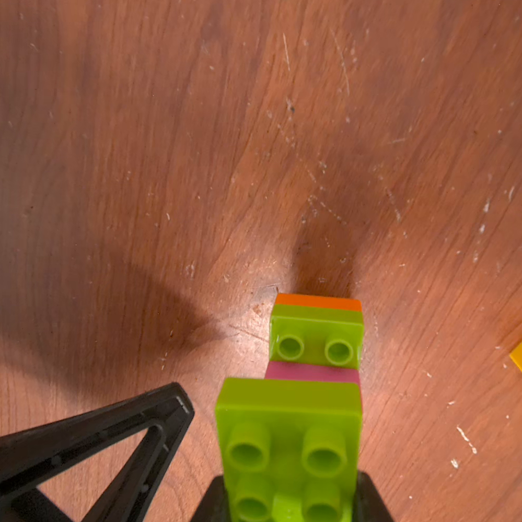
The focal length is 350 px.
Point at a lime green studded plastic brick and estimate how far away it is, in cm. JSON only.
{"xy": [313, 335], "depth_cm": 11.8}
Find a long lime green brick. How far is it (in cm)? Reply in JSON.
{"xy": [289, 425], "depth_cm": 7.6}
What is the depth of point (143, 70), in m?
0.129
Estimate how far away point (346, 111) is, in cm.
12.8
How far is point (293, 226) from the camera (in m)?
0.144
